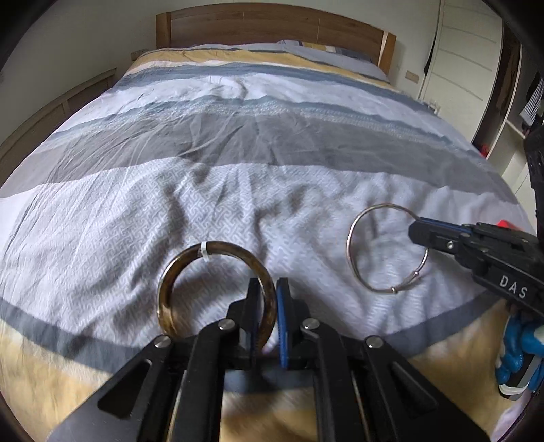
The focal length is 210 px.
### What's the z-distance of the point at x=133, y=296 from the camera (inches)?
4.4 inches

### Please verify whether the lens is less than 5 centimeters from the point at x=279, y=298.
nope

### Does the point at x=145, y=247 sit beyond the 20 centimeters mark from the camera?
nope

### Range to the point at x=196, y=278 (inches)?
5.1 inches

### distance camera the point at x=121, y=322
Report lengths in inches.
3.9 inches

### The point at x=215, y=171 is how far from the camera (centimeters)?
19.8 centimeters

